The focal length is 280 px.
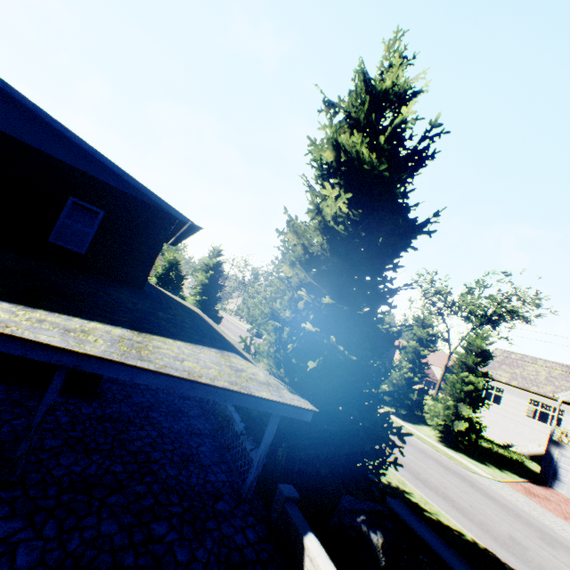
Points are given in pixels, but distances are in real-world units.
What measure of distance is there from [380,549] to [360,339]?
204 inches

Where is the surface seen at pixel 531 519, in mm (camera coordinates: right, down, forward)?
(12866, 12261, 14891)

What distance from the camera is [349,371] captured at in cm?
861

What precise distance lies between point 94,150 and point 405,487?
17620 mm

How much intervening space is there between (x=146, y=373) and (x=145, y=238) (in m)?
6.00

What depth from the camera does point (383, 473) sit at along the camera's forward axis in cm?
905

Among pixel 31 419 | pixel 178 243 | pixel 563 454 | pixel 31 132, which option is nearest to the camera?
pixel 31 419

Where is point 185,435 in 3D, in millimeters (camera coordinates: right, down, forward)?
(-3405, 5177, 9773)

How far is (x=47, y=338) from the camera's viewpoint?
5227 mm

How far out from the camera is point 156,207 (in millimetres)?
10375

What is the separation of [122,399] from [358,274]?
9.63m

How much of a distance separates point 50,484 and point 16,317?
3.55 meters

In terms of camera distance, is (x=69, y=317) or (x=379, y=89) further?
(x=379, y=89)

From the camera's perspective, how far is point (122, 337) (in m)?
6.55

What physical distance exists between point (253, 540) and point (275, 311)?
236 inches

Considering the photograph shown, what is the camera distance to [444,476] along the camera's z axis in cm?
1625

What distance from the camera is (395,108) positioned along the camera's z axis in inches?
383

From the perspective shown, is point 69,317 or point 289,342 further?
point 289,342

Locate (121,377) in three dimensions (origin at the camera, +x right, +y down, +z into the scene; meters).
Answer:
(-3.30, 1.86, 5.75)

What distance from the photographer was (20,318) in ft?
17.8

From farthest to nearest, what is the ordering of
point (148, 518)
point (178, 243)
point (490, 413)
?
point (490, 413)
point (178, 243)
point (148, 518)

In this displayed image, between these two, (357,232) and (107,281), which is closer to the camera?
(357,232)

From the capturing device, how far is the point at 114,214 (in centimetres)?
983
